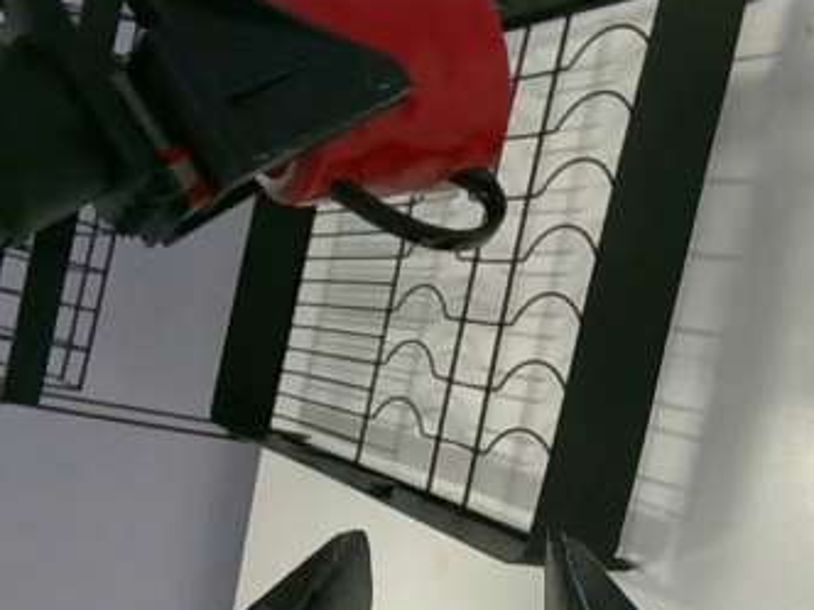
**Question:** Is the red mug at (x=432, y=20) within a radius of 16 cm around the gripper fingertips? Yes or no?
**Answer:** no

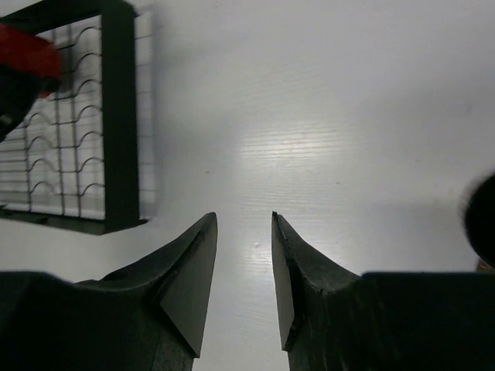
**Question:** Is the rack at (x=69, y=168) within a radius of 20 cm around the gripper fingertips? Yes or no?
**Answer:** no

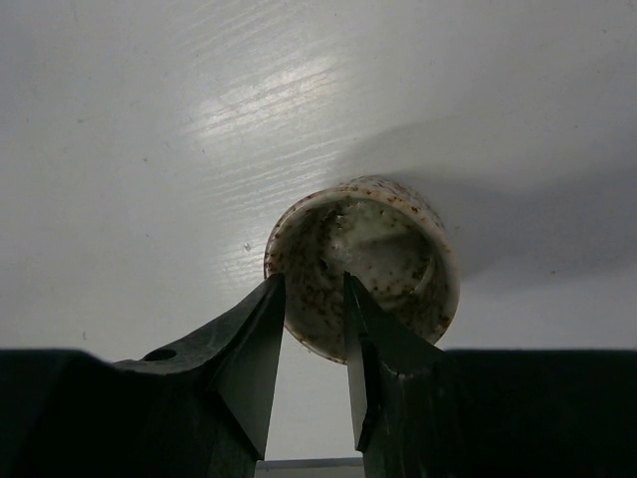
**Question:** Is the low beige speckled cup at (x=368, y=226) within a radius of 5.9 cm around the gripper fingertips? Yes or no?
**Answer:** yes

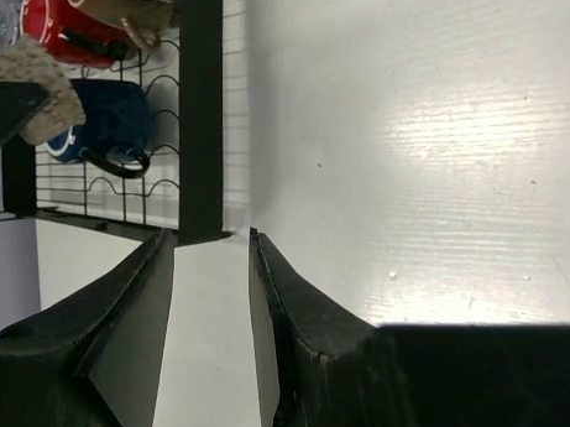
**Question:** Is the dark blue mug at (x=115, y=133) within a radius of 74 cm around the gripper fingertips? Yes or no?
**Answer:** yes

